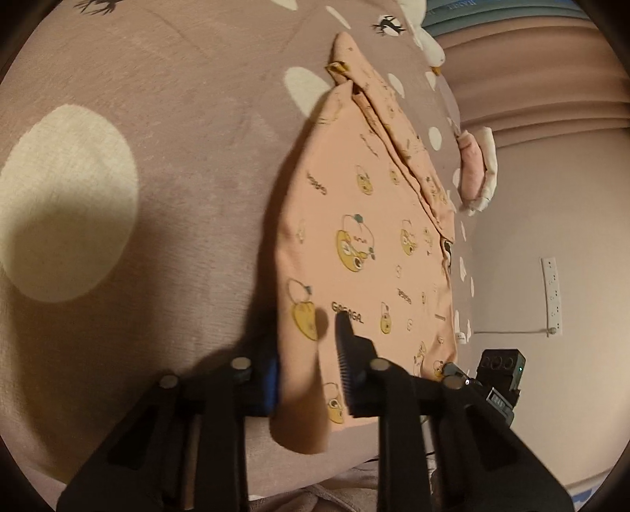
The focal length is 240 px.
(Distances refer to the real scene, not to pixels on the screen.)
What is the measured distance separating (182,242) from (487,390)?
33.7 cm

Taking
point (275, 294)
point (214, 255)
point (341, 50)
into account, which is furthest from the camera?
point (341, 50)

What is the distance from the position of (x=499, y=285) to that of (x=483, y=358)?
3.167 ft

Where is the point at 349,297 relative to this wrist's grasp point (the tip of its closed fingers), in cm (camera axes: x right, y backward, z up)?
(2.2, -2.5, 0.8)

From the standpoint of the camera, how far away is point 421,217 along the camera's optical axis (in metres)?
0.320

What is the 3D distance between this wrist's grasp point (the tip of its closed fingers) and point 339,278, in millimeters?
33

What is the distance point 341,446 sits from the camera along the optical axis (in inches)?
5.34

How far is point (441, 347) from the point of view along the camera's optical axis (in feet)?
1.034

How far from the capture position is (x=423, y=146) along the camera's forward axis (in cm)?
41.7

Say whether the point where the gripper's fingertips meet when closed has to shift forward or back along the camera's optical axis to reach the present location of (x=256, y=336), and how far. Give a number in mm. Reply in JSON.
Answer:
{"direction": "back", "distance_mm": 29}

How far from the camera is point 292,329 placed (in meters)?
0.092

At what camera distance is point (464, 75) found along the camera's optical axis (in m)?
0.898

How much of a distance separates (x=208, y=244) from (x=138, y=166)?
0.146 feet

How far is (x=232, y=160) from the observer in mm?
105

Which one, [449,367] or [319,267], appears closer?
[319,267]

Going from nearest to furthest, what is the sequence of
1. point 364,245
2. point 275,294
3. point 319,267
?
point 275,294
point 319,267
point 364,245

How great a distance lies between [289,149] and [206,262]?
3.44 inches

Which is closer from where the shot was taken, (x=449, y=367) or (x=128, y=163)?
(x=128, y=163)

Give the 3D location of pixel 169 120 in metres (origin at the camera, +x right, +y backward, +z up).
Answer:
(-0.065, -0.080, 0.061)

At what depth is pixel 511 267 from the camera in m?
0.971

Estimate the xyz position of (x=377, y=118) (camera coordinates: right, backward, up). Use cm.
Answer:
(7.1, -24.0, 15.9)

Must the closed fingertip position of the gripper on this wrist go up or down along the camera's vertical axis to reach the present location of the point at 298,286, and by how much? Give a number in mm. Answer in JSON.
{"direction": "up", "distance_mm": 22}

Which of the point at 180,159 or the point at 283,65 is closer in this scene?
the point at 180,159

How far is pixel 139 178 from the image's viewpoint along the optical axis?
2.77 inches

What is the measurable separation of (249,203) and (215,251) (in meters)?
0.030

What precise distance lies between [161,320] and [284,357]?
0.048 meters

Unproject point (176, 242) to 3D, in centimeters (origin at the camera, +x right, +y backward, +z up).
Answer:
(-5.3, -8.1, 0.5)
